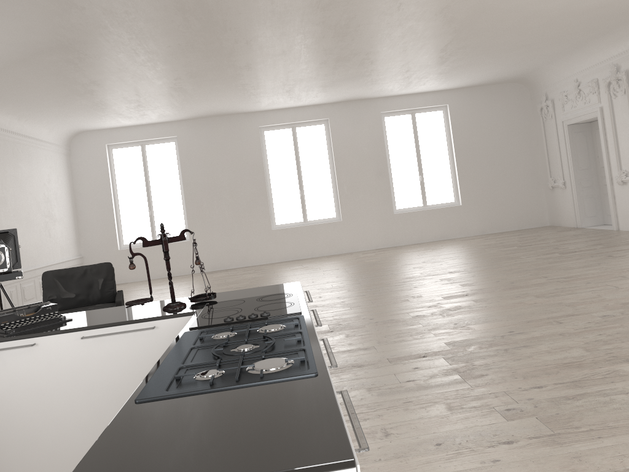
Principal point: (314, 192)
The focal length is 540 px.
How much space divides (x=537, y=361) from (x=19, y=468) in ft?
11.2

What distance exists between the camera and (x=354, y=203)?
13796 mm

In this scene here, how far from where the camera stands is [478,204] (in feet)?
46.0

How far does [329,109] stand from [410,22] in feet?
19.5

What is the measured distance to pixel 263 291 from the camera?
3270 millimetres

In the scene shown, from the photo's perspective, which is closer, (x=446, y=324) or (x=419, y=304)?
(x=446, y=324)

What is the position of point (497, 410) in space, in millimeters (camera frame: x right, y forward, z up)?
(1100, 3258, -1305)

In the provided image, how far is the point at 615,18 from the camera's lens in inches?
363

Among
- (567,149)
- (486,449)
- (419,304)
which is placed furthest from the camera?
(567,149)

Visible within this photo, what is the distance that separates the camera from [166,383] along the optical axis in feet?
5.37

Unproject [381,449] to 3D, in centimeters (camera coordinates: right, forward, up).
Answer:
(36, 295, -139)

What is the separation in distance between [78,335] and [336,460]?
2.20 meters

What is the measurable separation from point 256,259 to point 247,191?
1.71 m

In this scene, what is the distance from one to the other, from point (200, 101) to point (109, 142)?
3318 mm

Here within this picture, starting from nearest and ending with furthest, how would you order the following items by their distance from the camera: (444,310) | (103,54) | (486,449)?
(486,449) → (444,310) → (103,54)

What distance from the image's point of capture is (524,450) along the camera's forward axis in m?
2.74

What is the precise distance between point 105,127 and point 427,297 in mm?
9495

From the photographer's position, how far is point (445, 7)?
752cm

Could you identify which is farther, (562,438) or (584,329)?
(584,329)

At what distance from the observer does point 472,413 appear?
3.25 m

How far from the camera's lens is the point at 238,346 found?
6.43 ft

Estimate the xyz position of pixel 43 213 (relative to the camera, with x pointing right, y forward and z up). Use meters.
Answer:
(-5.71, 11.45, -0.44)

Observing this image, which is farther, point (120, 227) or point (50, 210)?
point (120, 227)
